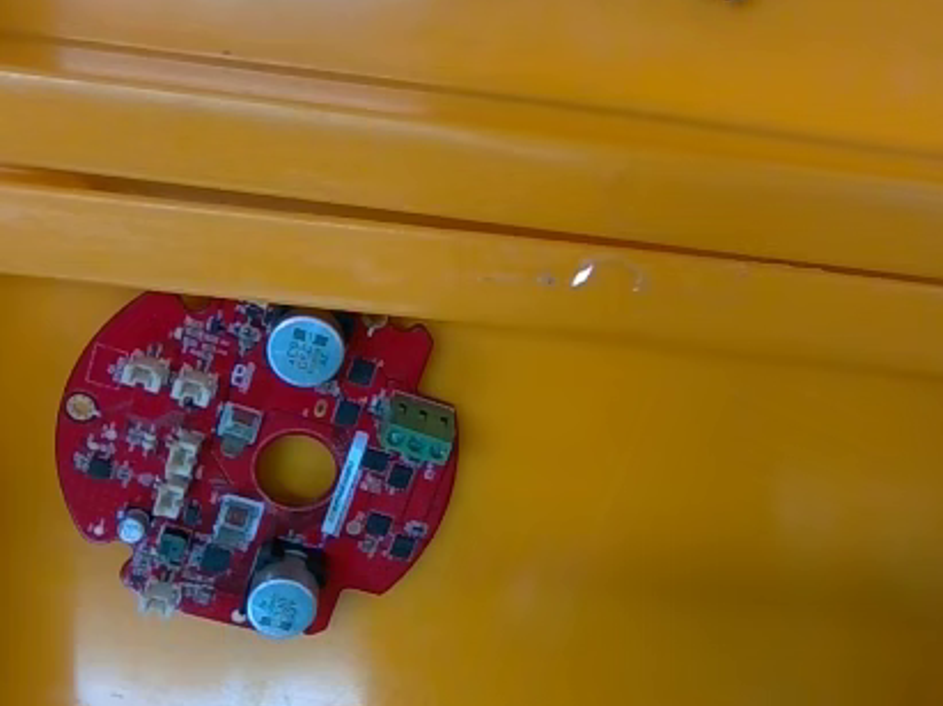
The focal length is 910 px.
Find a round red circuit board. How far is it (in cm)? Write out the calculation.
Position in the image: (253, 464)
Edges: (56, 447), (453, 489)
Size in pixels = √((453 − 56)² + (489 − 447)²) = 399 px
True size ≈ 9.2 cm
Distance = focal length × true size / size in pixels = 910 × 9.2 / 399 = 21.0 cm
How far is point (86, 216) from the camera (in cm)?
14.3
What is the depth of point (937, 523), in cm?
22.8
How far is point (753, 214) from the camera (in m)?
0.14
